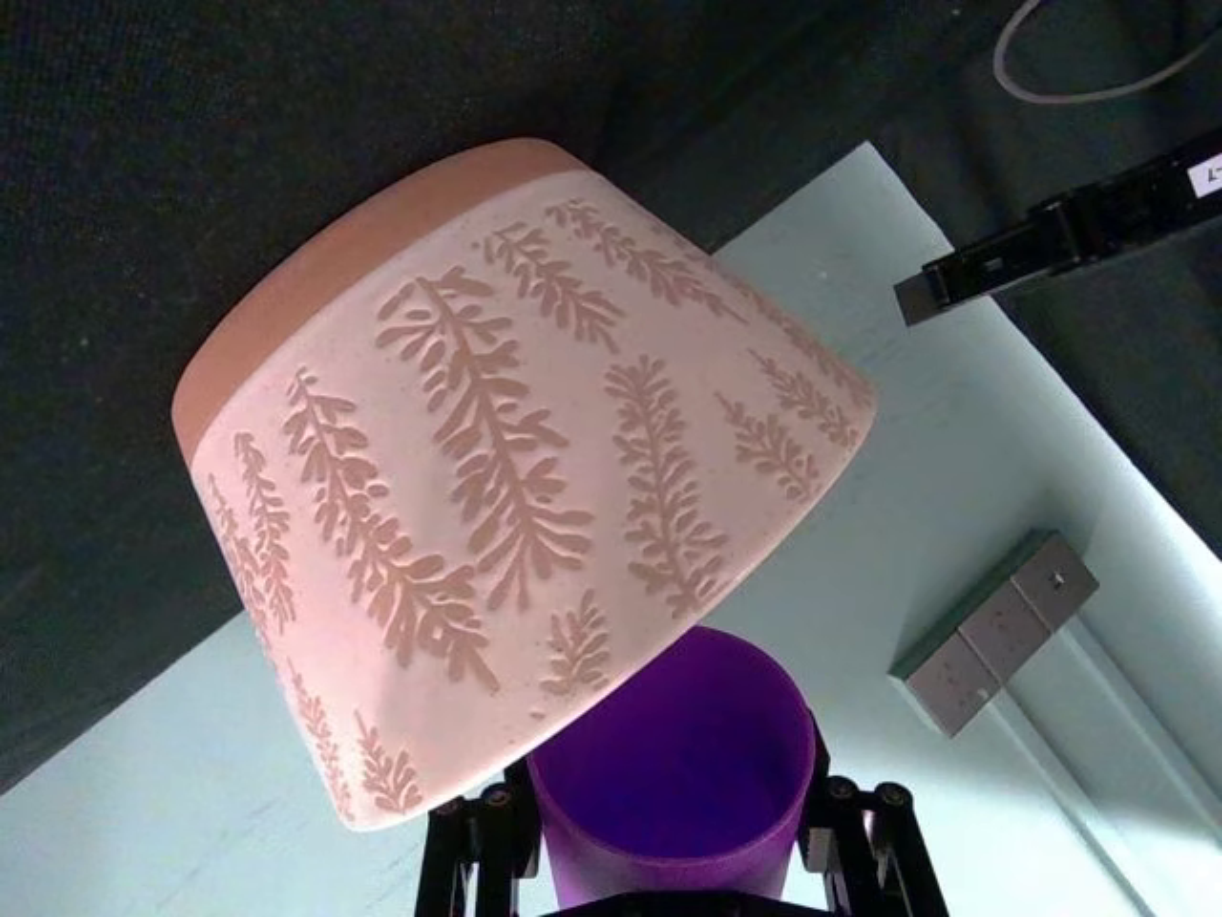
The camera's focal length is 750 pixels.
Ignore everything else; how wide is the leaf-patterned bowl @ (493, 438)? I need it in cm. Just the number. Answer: 9.6
